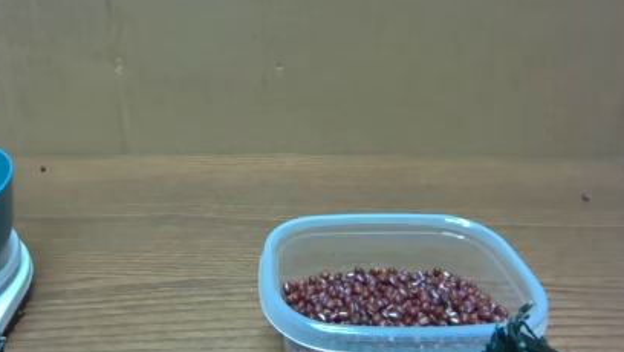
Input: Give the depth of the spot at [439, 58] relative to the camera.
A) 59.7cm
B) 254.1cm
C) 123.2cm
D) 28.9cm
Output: A
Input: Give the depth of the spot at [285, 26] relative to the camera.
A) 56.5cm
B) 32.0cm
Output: A
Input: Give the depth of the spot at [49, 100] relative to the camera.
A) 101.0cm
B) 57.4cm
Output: B
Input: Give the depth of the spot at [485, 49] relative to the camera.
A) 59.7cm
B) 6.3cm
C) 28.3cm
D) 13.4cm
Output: A
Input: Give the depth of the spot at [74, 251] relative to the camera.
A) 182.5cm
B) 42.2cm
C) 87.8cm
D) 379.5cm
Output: B
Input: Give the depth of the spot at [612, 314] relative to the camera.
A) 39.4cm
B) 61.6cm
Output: A
